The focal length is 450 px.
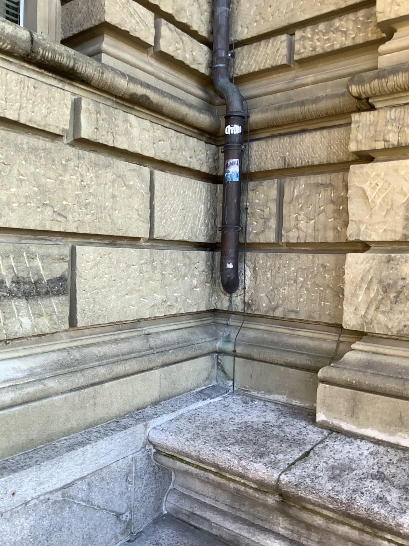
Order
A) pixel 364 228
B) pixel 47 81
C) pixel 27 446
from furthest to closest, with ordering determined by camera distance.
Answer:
pixel 364 228
pixel 47 81
pixel 27 446

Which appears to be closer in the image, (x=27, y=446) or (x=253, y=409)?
(x=27, y=446)

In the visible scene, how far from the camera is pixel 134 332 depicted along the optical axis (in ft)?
9.34

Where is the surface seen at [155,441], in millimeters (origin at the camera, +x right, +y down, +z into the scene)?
(-265, 959, 2479)

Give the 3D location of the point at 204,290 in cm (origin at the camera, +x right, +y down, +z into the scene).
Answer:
(1, 17, 339)

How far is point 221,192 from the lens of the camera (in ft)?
10.9

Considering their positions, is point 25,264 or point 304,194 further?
point 304,194

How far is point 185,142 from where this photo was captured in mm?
3162

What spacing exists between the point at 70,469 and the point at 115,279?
40.5 inches

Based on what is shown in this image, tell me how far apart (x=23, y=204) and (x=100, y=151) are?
24.2 inches

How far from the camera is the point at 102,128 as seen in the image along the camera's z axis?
2.54 meters

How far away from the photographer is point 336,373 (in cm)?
257

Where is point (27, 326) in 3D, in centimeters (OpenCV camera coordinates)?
(-85, 28, 217)

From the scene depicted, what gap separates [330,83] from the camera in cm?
297

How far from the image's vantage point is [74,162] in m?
2.37

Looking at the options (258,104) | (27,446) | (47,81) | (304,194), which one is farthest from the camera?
(258,104)

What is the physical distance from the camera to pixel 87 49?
8.84ft

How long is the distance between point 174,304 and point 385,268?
138 cm

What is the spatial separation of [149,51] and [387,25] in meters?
1.46

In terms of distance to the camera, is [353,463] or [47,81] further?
[47,81]

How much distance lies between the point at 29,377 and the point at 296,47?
2.70m

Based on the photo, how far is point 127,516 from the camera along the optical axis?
2447mm

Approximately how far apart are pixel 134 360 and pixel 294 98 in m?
2.04
